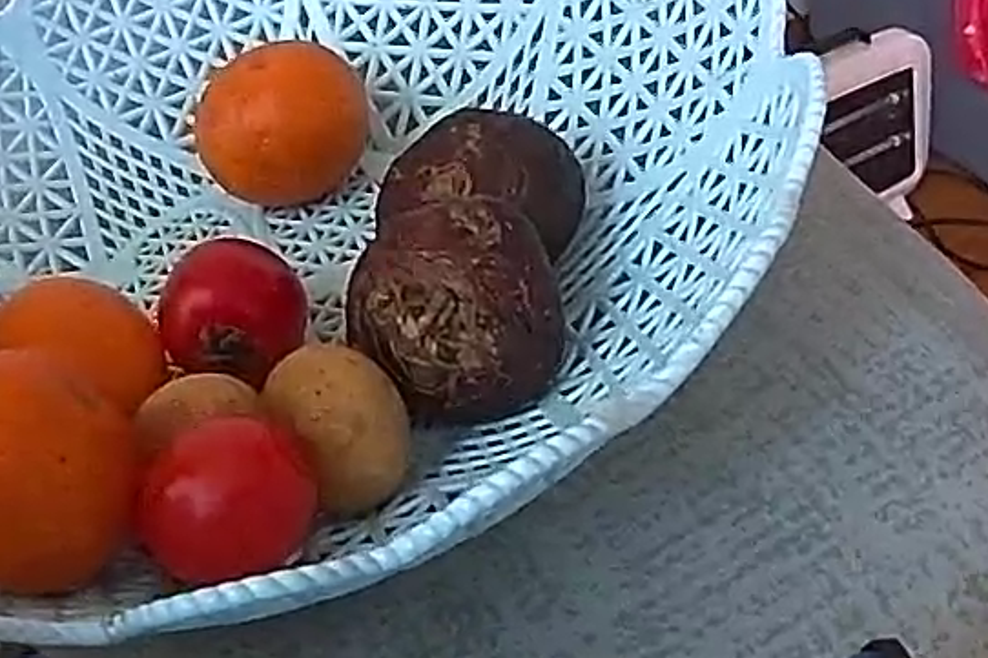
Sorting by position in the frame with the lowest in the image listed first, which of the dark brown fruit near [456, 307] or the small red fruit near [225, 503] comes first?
the small red fruit
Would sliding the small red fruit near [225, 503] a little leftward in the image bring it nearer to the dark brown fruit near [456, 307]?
no
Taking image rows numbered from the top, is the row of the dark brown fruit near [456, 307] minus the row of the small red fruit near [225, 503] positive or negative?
negative
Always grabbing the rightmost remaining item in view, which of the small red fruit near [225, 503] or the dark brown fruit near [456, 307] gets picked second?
the small red fruit
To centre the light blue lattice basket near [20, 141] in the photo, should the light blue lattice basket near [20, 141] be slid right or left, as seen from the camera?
right
